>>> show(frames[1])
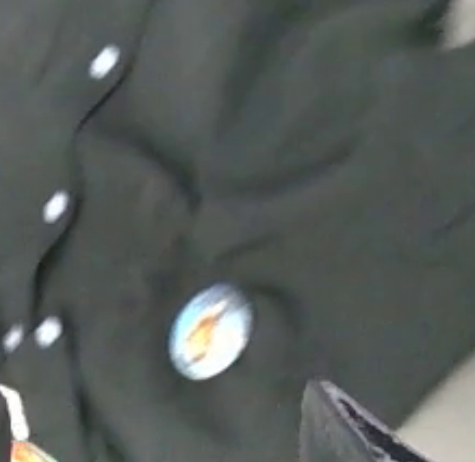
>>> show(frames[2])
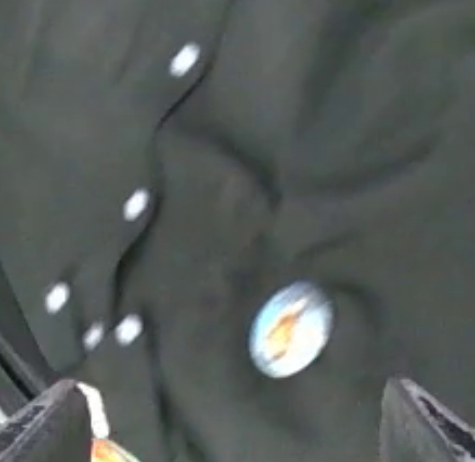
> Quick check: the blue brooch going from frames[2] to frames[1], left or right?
left
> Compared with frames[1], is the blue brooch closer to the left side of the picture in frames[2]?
no
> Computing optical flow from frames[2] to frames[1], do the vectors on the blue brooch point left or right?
left
